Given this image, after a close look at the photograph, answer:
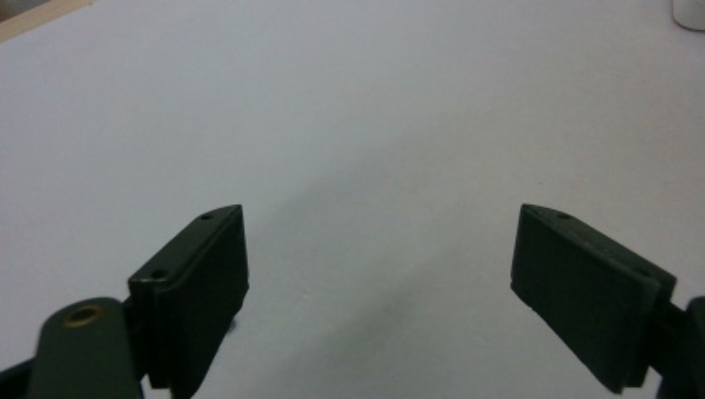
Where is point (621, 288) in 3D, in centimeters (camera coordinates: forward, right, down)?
(6.7, 5.0, 1.7)

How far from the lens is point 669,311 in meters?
0.064

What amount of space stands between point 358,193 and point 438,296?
63 mm

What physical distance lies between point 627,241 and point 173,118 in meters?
0.252

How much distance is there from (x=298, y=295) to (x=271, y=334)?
0.020m

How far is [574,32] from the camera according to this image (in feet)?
0.712

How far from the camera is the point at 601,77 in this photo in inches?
7.72

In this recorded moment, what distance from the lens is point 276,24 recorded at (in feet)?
0.872

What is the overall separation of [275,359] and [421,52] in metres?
0.193

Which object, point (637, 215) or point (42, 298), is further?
point (42, 298)

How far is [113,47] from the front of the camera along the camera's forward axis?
280 mm

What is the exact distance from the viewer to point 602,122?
0.181 m

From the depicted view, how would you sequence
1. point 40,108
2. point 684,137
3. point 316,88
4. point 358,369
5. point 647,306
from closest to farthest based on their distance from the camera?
point 647,306, point 358,369, point 684,137, point 316,88, point 40,108

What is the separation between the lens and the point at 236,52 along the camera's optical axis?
0.255 meters

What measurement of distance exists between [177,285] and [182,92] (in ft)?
0.701

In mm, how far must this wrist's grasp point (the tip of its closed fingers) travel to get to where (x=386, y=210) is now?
61

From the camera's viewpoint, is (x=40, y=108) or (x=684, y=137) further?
(x=40, y=108)

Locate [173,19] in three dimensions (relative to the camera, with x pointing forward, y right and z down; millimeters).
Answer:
(289, -145, -146)

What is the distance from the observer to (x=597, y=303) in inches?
2.84

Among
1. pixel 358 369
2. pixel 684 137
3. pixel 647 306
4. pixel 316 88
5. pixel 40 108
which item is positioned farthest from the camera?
pixel 40 108

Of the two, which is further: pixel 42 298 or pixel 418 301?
pixel 42 298

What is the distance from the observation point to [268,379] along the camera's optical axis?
14.3 cm

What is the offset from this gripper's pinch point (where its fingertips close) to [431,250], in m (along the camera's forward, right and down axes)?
(0.048, 0.026, 0.015)

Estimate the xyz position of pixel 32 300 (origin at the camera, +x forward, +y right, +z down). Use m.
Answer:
(0.176, -0.157, 0.049)

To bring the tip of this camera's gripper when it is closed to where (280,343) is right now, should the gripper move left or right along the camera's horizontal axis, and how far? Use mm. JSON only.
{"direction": "left", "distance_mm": 40}

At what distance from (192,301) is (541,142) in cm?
17.5

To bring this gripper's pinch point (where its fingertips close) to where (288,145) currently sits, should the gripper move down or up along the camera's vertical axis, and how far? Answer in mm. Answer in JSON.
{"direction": "up", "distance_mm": 38}
